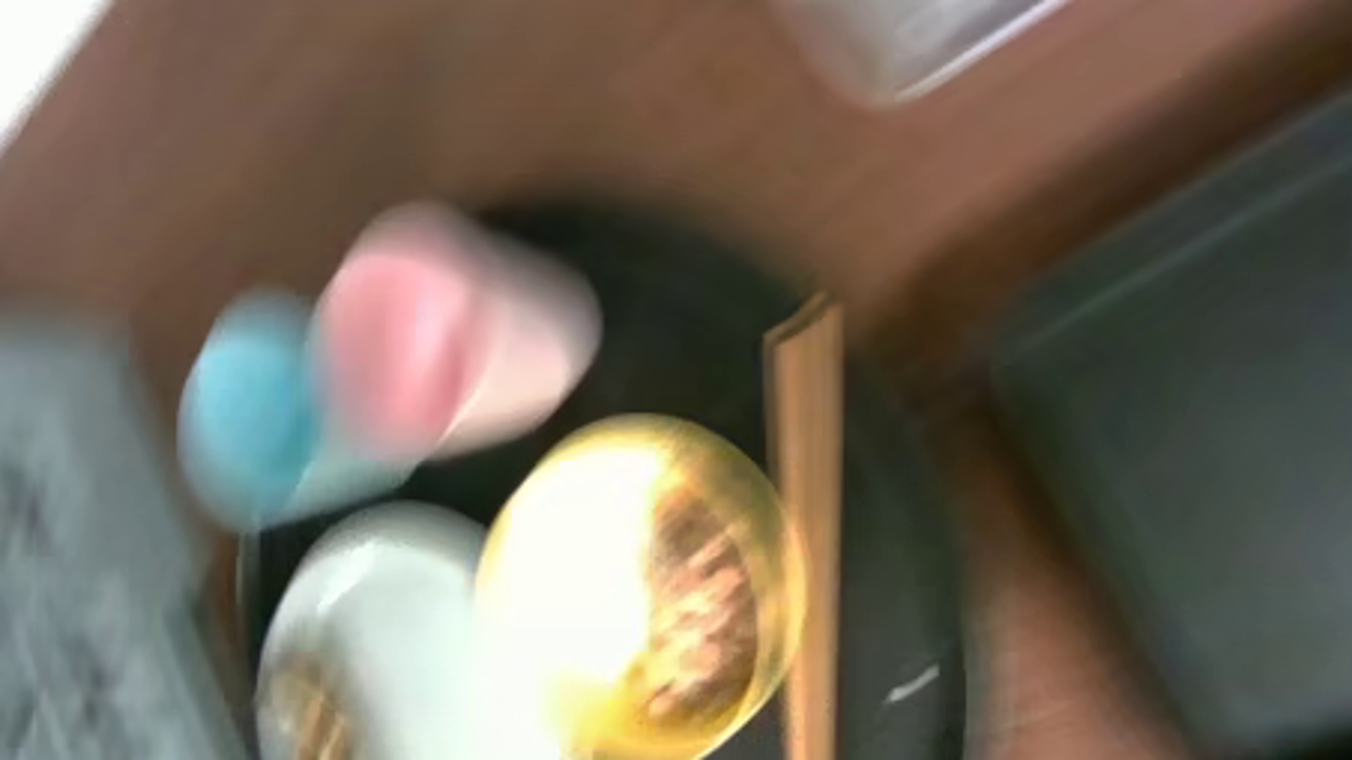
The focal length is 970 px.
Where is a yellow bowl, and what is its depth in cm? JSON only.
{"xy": [569, 605], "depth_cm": 38.9}
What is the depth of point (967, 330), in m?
0.328
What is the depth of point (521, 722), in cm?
43.3
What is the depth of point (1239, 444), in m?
0.291
